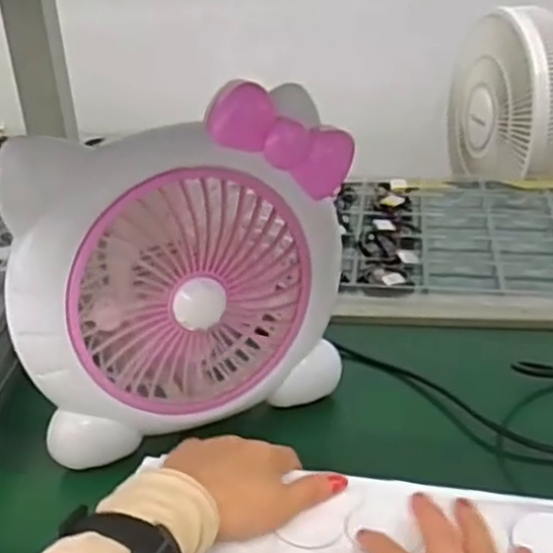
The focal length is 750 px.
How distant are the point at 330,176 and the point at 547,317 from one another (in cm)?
30.8

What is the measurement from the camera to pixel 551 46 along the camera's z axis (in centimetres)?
109.9

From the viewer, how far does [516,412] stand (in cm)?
66.4

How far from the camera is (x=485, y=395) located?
0.686 meters

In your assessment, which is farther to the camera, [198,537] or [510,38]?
[510,38]

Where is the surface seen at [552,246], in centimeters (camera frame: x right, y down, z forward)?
(29.0, -2.8, 85.2)

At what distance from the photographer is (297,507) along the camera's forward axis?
0.452 metres

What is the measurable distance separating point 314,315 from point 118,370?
0.163m

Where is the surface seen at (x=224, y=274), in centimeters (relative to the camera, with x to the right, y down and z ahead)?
(-3.8, -0.1, 55.1)

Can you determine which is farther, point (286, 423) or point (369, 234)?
point (369, 234)

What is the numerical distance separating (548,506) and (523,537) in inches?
1.30

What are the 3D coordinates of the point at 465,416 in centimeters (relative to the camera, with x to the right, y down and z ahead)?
(16.2, 12.2, 66.0)

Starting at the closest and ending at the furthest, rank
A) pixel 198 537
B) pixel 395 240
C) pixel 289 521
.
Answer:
1. pixel 198 537
2. pixel 289 521
3. pixel 395 240

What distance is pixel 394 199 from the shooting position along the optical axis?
968 mm

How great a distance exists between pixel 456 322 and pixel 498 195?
27.2 cm

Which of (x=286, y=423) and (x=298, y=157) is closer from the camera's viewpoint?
(x=298, y=157)

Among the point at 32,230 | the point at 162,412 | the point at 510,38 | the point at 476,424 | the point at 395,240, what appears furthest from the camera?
the point at 510,38

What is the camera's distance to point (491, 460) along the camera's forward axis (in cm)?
65.1

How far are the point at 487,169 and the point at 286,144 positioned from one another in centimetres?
73.2

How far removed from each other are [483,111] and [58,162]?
854 mm

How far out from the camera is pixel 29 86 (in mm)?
663

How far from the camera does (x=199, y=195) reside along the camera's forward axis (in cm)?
52.9

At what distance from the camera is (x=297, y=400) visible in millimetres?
628
